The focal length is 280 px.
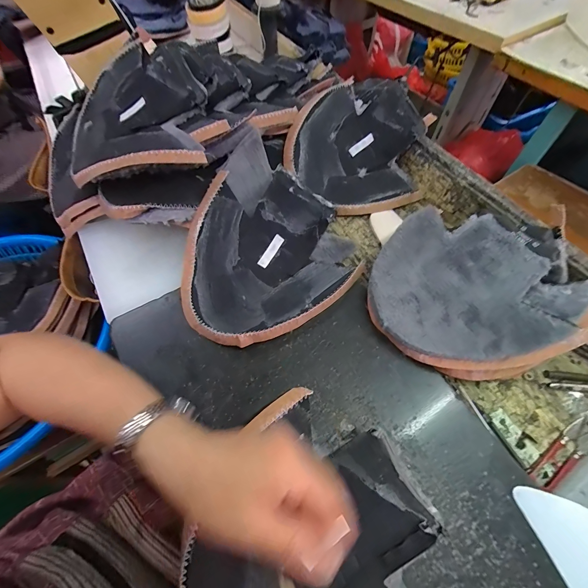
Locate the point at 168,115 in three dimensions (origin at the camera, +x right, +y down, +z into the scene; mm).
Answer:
(-168, -238, 380)

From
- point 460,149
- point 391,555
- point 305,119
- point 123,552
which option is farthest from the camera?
point 460,149

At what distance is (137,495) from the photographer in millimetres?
323

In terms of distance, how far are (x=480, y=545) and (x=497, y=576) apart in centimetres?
2.2

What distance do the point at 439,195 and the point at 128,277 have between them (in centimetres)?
49.9

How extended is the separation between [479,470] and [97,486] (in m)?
0.41

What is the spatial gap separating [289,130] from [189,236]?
23.4cm

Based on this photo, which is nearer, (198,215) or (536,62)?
(198,215)

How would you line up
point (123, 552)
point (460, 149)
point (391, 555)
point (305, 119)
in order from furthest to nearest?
point (460, 149) → point (305, 119) → point (123, 552) → point (391, 555)

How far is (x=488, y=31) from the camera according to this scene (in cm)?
81.5

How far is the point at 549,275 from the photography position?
14.20 inches

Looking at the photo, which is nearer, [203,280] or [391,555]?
[391,555]

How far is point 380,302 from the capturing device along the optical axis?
0.34 metres

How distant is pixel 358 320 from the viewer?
35.9cm

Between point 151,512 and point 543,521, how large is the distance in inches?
15.30

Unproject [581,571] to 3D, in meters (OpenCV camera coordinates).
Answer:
(0.244, 0.235, 0.241)

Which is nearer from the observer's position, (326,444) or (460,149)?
(326,444)

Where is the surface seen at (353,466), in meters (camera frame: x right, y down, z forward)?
(0.055, 0.159, 0.262)

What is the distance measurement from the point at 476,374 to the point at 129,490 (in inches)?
16.44

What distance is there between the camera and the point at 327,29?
94.9 centimetres

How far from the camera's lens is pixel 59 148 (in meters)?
0.51

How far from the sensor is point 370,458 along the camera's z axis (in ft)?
0.86

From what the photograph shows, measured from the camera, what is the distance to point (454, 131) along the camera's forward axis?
1.26 metres
